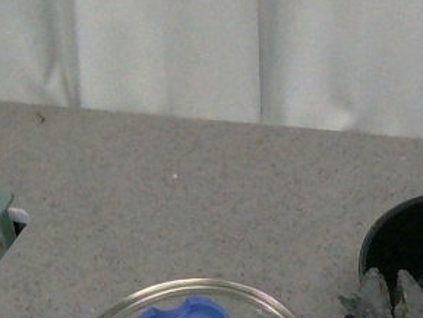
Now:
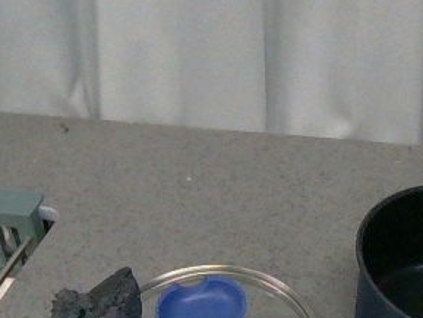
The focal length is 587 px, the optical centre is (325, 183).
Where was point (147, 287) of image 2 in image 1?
[123, 305]
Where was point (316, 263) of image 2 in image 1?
[314, 275]
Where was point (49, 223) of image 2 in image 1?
[19, 226]
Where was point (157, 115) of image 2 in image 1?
[142, 104]
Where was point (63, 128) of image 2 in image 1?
[39, 117]
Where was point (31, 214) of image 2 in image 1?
out of view
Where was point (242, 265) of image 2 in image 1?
[231, 279]
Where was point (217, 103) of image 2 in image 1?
[207, 92]
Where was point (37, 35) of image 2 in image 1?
[8, 16]
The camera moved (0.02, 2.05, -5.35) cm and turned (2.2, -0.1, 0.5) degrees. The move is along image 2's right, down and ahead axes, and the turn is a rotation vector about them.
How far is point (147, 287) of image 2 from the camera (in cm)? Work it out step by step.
Match in image 1: (123, 305)
Lens distortion: small
Corrected for the turn = (123, 305) rotated by (-2.2, 0.1, -0.5) degrees = (124, 330)
Parallax in y = 330 − 287 = 43 px
Pixels from centre = 330 − 183 = 147 px
Depth = (focal length × move down − pixels from centre × move ahead) / parallax = (587 × 2.05 − 147 × (-5.35)) / 43 = (1203.35 − (-786.45)) / 43 = 1989.8 / 43 = 46.3 cm
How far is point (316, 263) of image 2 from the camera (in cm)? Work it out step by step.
Match in image 1: (314, 275)
Lens distortion: small
Corrected for the turn = (314, 275) rotated by (-2.2, 0.1, -0.5) degrees = (316, 298)
Parallax in y = 298 − 263 = 35 px
Pixels from centre = 298 − 183 = 115 px
Depth = (focal length × move down − pixels from centre × move ahead) / parallax = (587 × 2.05 − 115 × (-5.35)) / 35 = (1203.35 − (-615.25)) / 35 = 1818.6 / 35 = 52.0 cm
